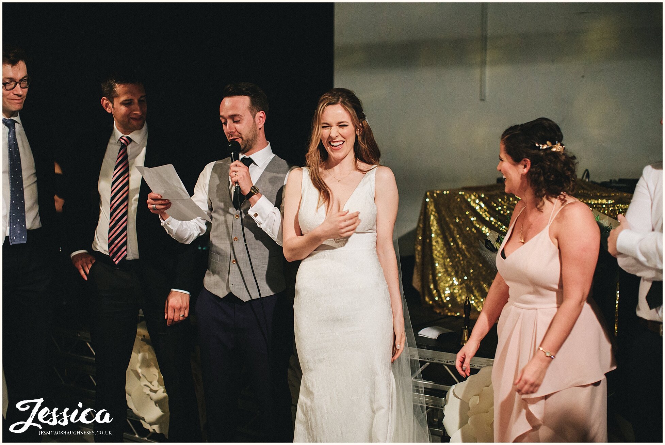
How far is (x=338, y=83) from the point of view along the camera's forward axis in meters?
6.19

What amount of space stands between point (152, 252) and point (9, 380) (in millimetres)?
1039

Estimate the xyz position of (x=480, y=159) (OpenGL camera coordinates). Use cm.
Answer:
(148, 63, -554)

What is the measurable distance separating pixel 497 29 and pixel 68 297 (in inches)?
177

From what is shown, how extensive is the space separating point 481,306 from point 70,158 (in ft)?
10.3

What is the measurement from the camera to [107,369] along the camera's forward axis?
286 cm

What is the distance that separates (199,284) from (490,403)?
1.65 metres

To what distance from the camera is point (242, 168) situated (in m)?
2.50

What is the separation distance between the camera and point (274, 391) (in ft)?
8.70

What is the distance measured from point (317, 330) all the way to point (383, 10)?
4.44 metres

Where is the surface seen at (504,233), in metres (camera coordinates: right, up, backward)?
(1.24, -0.08, -3.98)

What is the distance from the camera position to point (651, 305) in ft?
6.68

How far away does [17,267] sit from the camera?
2.83 metres

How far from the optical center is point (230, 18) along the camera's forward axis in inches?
159

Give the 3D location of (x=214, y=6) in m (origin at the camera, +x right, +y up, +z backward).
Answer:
(-0.86, 1.57, -4.01)

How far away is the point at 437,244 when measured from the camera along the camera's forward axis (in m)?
4.45

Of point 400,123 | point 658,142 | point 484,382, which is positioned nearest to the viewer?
point 484,382

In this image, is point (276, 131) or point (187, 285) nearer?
point (187, 285)

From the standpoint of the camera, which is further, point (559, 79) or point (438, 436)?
point (559, 79)

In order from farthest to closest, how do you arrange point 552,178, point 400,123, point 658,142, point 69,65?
point 400,123
point 658,142
point 69,65
point 552,178

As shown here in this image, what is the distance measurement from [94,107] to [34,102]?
1.14 ft

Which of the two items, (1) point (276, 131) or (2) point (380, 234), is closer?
(2) point (380, 234)

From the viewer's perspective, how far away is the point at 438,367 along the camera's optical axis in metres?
3.74
